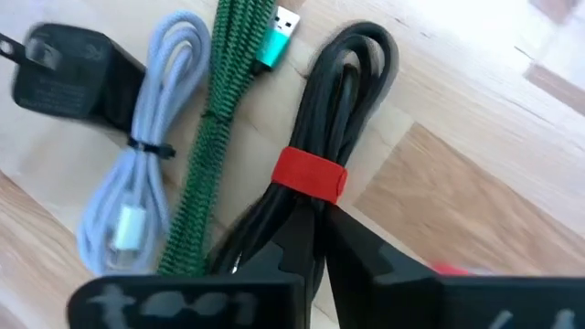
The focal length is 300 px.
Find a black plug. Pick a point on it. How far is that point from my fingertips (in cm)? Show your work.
Where the fingertips would meet: at (321, 219), depth ≈ 11.0 cm
Black plug: at (63, 77), depth ≈ 10.0 cm
Forward = object depth - fingertip depth = 10.0 - 11.0 = -1.0 cm
Right of the fingertips ≈ -8.9 cm
Down from the fingertips ≈ -5.0 cm
Straight-line distance = sqrt(forward^2 + right^2 + down^2) = sqrt((-1.0)^2 + (-8.9)^2 + (-5.0)^2) = 10.3 cm
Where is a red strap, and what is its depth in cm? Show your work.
Location: (310, 172)
Edges: (277, 162), (344, 187)
Apparent span = sqrt((344 - 277)^2 + (187 - 162)^2) = 72 px
Real span ≈ 2.6 cm
Depth = focal length * real span / apparent span = 300 * 2.6 / 72 = 10.8 cm
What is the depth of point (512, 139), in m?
0.124
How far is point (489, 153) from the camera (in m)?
0.124
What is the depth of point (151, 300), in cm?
3.5
